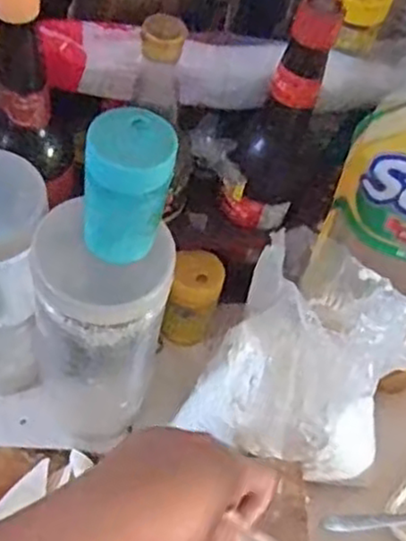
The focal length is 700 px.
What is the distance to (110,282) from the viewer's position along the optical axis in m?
0.451

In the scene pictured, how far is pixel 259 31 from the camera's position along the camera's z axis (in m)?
0.539

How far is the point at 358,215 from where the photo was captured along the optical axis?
20.53 inches

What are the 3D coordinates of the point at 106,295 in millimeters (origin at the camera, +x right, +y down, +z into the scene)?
(-63, 16, 447)

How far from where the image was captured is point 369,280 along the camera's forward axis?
1.702 ft

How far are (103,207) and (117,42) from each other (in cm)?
16.3

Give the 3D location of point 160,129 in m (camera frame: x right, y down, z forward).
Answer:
(-0.024, -0.077, 0.378)

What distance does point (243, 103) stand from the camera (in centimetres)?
53.7

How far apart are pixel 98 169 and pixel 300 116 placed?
0.741ft

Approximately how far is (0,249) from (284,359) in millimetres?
208

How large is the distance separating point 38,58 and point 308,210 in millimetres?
256

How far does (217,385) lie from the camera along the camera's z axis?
539 mm

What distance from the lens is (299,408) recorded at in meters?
0.502

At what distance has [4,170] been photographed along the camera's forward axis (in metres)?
0.456

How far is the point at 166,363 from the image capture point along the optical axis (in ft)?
2.115

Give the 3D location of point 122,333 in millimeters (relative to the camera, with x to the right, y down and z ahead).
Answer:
(-51, 40, 439)
